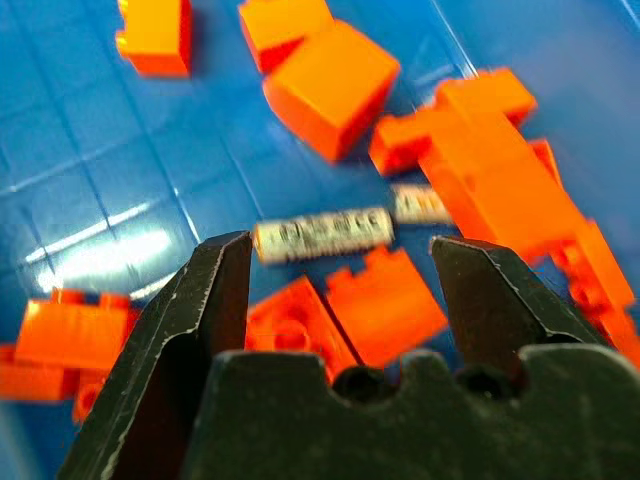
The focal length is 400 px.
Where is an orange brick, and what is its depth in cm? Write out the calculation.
Position in the image: (330, 89)
Opposite edges: (293, 131), (369, 40)
Size in pixels = √((369 - 293)² + (131 - 40)²) = 119 px
Physical size ≈ 4.0 cm
Depth = focal length · physical size / size in pixels = 400 · 4.0 / 119 = 13.4 cm
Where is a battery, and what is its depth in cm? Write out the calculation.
Position in the image: (350, 230)
Opposite edges: (320, 214), (326, 254)
Size in pixels = √((326 - 320)² + (254 - 214)²) = 40 px
Physical size ≈ 1.3 cm
Depth = focal length · physical size / size in pixels = 400 · 1.3 / 40 = 13.0 cm
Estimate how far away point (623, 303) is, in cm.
11.6
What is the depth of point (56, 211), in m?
0.138
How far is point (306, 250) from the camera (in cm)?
13.2
